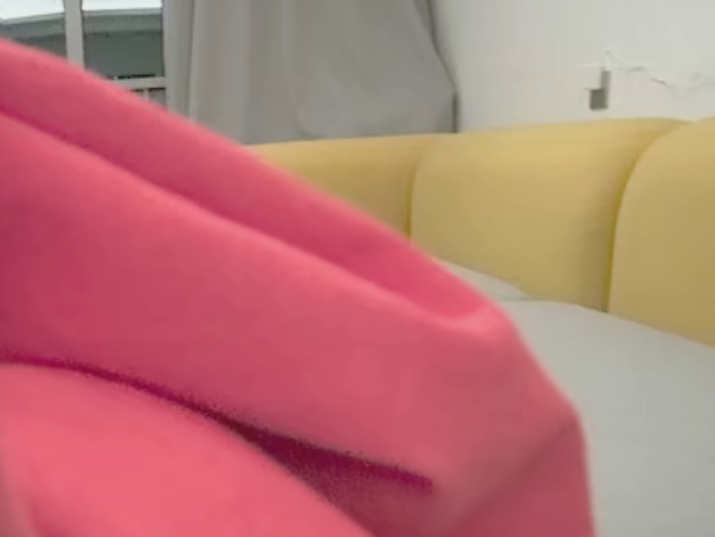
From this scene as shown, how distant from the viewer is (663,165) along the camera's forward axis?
1767 millimetres

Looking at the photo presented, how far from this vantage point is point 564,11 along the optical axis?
9.202 ft

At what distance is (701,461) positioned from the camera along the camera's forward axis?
0.926m

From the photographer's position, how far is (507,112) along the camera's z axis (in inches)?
123.63

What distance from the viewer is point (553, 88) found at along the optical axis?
9.360 feet

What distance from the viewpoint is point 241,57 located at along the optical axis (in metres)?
3.632

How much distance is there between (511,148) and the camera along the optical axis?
2.342 m

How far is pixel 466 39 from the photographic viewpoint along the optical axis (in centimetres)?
346.7

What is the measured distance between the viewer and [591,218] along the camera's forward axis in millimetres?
1941

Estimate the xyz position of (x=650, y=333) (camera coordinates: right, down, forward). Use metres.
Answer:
(0.399, 0.099, 1.477)

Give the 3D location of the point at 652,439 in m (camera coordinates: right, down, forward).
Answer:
(0.271, 0.168, 0.984)
